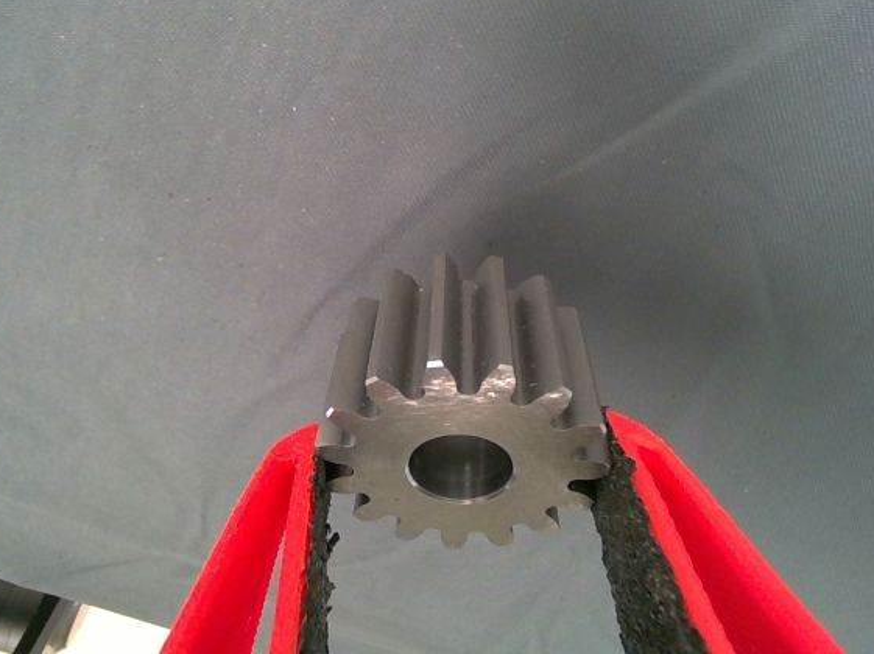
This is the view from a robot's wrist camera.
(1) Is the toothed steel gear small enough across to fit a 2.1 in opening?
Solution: yes
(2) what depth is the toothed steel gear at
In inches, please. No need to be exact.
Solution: 3
